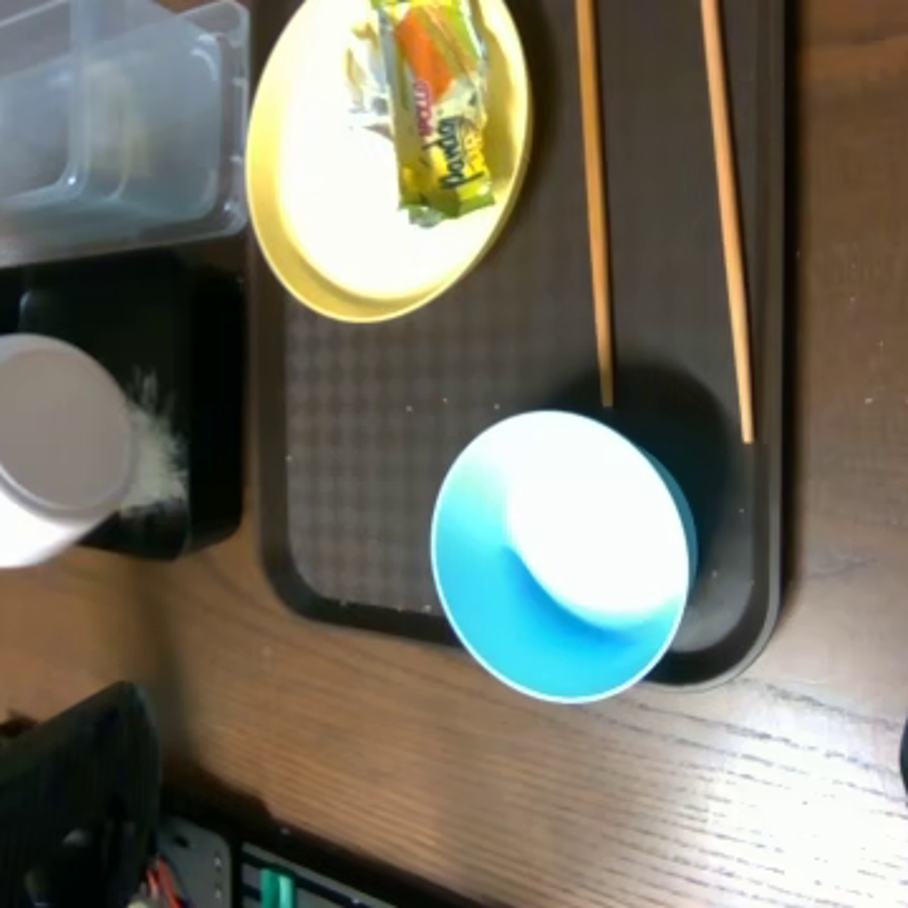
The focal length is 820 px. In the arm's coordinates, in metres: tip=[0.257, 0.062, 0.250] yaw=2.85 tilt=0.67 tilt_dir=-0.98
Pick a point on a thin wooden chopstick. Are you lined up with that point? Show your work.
Thin wooden chopstick: at (732, 278)
Where the gripper would land if lowered straight down: (864, 529)
Error right in the image ≈ -0.051 m
Error up in the image ≈ 0.100 m
Image right, in the arm's axes = (cos(yaw), sin(yaw)) = (cos(2.85), sin(2.85)) = (-0.958, 0.287)
Image up, in the arm's axes = (-sin(yaw), cos(yaw)) = (-0.287, -0.958)
Move = error right × image right + error up × image up = -0.051 × (-0.958, 0.287) + 0.100 × (-0.287, -0.958) = (0.020, -0.110) m
New position = tip + move = (0.257, 0.062) + (0.020, -0.110) = (0.277, -0.048) m
Distance to move = √(0.020² + (-0.110)²) = 0.112 m
Lined up (within 0.02 m)? 0.112 ≥ 0.02, so no
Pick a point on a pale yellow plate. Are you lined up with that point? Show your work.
Pale yellow plate: at (361, 263)
Where the gripper would land if lowered straight down: (864, 529)
Error right in the image ≈ -0.253 m
Error up in the image ≈ 0.126 m
Image right, in the arm's axes = (cos(yaw), sin(yaw)) = (cos(2.85), sin(2.85)) = (-0.958, 0.287)
Image up, in the arm's axes = (-sin(yaw), cos(yaw)) = (-0.287, -0.958)
Move = error right × image right + error up × image up = -0.253 × (-0.958, 0.287) + 0.126 × (-0.287, -0.958) = (0.206, -0.193) m
New position = tip + move = (0.257, 0.062) + (0.206, -0.193) = (0.463, -0.131) m
Distance to move = √(0.206² + (-0.193)²) = 0.282 m
Lined up (within 0.02 m)? 0.282 ≥ 0.02, so no
